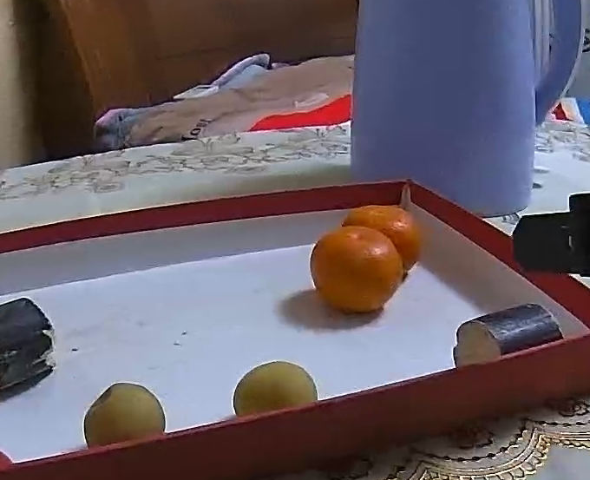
How far is pixel <219, 160> located from pixel <47, 111> (centimetres)? Number only. Answer: 78.8
How far is pixel <134, 53> located from pixel <256, 180> (centimetres)? Number only. Answer: 92.5
How far is pixel <458, 356> located from pixel <130, 237> (centimetres)? Number only. Answer: 19.3
Quick sanity check: pixel <256, 180> more than 40 cm out from the camera? Answer: Yes.
Which of these is closer to the viewer: pixel <444, 38> or pixel <134, 53>? Answer: pixel <444, 38>
Pixel <219, 160> closer than 33 cm to the lens? Answer: No.
